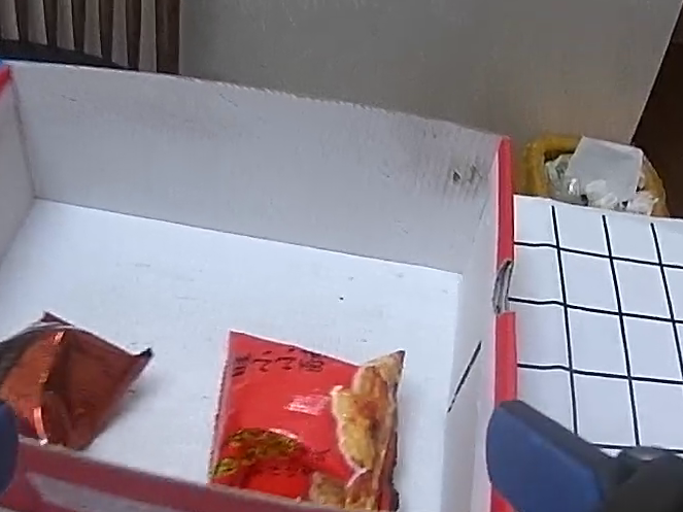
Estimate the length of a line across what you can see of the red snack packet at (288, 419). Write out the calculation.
Actual size ≈ 7.9 cm
Edges: (218, 412), (396, 432)
Size in pixels = √((396 - 218)² + (432 - 412)²) = 179 px
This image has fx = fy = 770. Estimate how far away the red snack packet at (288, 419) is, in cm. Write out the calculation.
Depth = focal length · actual size / size in pixels = 770 · 7.9 / 179 = 34.0 cm
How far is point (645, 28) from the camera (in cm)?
109.9
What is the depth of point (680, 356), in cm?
41.1
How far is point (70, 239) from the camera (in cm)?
46.0
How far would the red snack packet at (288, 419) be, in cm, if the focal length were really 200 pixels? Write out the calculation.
Depth = focal length · actual size / size in pixels = 200 · 7.9 / 179 = 8.8 cm
